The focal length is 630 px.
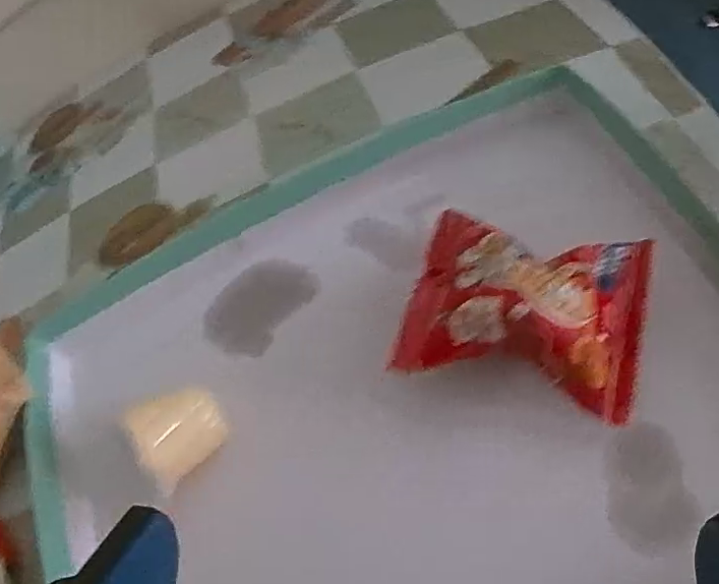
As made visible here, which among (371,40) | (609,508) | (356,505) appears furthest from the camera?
(371,40)

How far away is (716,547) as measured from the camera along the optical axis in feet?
0.277

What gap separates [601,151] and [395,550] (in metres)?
0.195

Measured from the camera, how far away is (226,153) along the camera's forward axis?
350 mm

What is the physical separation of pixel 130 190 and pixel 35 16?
0.648 feet

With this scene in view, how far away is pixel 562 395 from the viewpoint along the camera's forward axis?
0.219 m

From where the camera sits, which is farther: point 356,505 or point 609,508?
point 356,505

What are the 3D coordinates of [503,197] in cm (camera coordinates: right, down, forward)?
(6.4, -4.3, 27.4)

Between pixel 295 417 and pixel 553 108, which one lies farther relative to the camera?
pixel 553 108

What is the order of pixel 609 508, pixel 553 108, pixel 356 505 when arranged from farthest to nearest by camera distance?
pixel 553 108, pixel 356 505, pixel 609 508

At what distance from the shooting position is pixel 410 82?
0.335 metres

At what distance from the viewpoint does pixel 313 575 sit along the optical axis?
21.2cm

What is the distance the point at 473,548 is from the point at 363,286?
12.1cm

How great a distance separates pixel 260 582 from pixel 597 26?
1.088 ft

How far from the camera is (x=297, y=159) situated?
329mm

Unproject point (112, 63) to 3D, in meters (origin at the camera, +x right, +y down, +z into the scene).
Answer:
(-0.202, -0.184, 0.454)

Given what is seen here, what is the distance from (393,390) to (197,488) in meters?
0.091

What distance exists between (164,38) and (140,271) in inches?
10.00

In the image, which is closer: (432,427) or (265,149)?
(432,427)

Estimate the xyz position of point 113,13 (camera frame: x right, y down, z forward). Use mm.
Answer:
(-198, -218, 432)

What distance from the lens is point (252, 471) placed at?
24.1 centimetres

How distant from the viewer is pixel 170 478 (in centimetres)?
22.2

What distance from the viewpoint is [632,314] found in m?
0.201
